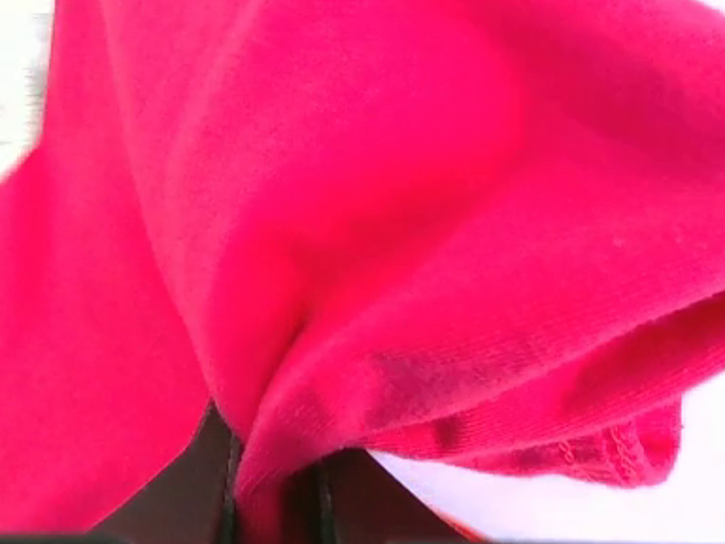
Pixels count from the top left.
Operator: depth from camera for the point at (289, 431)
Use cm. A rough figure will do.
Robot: Estimated at 9 centimetres.
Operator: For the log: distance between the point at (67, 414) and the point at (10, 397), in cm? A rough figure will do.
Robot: That's roughly 2 centimetres.
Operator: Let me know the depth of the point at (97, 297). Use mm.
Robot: 205 millimetres, roughly.
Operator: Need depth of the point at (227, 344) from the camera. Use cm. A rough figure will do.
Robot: It's roughly 11 centimetres from the lens.
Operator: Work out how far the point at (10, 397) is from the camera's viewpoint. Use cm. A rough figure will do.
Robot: 20 centimetres or so.
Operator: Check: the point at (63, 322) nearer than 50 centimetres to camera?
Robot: Yes.
